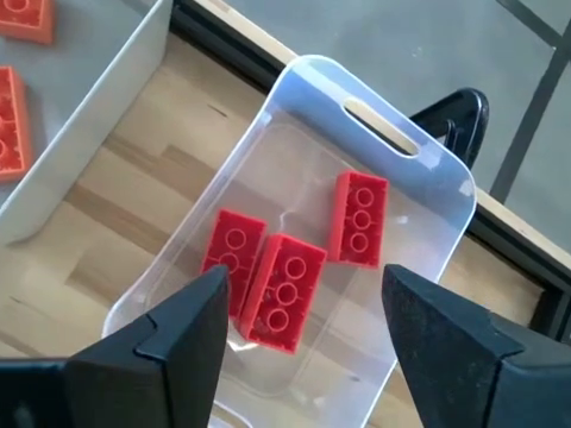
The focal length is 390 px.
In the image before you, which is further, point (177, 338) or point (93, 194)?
point (93, 194)

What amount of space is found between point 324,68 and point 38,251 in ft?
0.677

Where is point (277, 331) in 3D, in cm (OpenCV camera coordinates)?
(-0.5, 6.8, 22.4)

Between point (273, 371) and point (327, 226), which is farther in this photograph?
point (327, 226)

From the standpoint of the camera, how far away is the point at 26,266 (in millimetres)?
232

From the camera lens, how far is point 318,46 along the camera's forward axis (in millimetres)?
1259

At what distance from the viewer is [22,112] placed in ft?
0.745

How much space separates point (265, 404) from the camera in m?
0.266

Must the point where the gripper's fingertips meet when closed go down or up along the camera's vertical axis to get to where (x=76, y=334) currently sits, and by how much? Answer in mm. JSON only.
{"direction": "down", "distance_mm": 57}

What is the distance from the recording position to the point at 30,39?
0.792ft

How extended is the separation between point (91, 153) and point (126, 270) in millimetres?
78

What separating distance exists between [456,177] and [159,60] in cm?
21.0

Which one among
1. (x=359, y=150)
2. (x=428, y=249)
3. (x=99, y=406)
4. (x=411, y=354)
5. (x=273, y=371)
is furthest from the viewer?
(x=428, y=249)

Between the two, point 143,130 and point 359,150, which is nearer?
point 143,130

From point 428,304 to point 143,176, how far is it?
0.728 ft

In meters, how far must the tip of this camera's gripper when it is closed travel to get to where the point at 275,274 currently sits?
0.126

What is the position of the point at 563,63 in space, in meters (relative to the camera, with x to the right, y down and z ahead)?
(1.121, -0.608, 1.577)

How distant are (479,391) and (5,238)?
0.220 metres

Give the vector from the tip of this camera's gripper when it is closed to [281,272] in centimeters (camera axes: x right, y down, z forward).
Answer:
(-1.0, 1.7, 12.3)

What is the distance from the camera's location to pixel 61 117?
0.806 feet

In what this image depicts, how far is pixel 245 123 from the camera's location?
0.927 ft

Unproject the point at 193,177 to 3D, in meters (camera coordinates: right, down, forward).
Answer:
(-0.064, -0.025, 0.267)

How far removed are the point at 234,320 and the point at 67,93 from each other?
18.5 centimetres

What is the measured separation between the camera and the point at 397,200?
0.310m

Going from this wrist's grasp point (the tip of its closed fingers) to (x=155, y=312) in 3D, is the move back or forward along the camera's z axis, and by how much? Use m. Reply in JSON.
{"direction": "back", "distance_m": 0.035}

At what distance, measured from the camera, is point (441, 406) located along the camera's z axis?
77 millimetres

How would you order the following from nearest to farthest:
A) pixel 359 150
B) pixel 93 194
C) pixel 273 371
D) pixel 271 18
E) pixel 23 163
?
1. pixel 23 163
2. pixel 93 194
3. pixel 273 371
4. pixel 359 150
5. pixel 271 18
